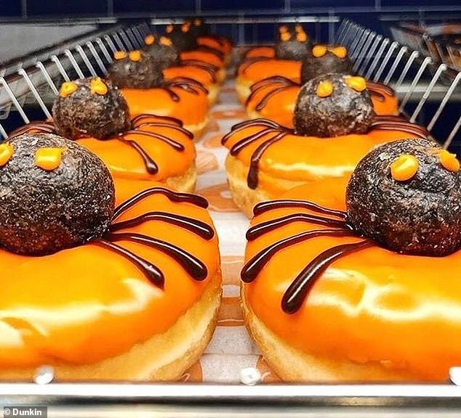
the spot at (174,279) depth from viewpoint (millimeters):
352
the glazed donut at (309,142) depth from viewpoint (millimeters):
459
the chocolate drizzle leg at (315,273) depth from viewpoint (millimeters):
343
the spider-shaped decoration at (103,119) depth from viewpoint (millimeters):
458
the spot at (217,332) depth from viewpoint (millimeters):
385
the spot at (244,179) depth from viewpoint (millimeters):
481
the spot at (326,281) range from camera (millimeters):
342
